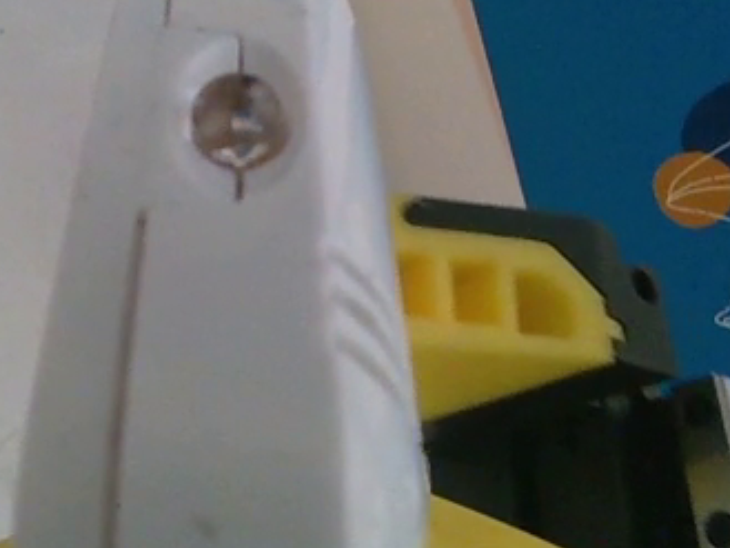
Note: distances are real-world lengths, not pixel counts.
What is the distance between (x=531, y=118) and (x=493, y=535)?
2.432ft

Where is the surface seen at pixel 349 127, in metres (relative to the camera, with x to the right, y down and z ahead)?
(-0.001, -0.011, 0.064)

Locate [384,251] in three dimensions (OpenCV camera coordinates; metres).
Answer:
(0.001, -0.002, 0.065)

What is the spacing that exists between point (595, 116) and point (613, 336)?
0.660 m

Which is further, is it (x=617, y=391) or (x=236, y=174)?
(x=617, y=391)

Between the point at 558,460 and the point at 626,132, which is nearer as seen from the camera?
the point at 558,460

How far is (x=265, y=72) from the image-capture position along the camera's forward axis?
6.2cm

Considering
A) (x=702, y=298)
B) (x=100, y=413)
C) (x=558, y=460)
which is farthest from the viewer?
(x=702, y=298)

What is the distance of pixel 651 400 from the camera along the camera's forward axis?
17.6 cm

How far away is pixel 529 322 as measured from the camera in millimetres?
148

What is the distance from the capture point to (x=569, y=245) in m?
0.151

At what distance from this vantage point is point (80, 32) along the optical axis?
18.46 inches

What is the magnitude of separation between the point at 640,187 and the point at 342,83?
739 millimetres

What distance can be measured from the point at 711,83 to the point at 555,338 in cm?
66.4

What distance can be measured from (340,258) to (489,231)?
9.0cm

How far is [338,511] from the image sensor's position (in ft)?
0.162

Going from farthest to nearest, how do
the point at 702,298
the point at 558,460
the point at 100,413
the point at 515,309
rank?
the point at 702,298 > the point at 558,460 > the point at 515,309 > the point at 100,413

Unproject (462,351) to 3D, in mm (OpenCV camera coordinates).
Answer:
(14, 11, 136)

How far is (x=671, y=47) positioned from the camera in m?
0.746

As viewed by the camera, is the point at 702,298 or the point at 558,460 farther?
the point at 702,298

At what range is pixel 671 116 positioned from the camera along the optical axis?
752 mm

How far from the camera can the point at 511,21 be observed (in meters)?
0.789

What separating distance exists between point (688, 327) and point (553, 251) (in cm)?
65.9
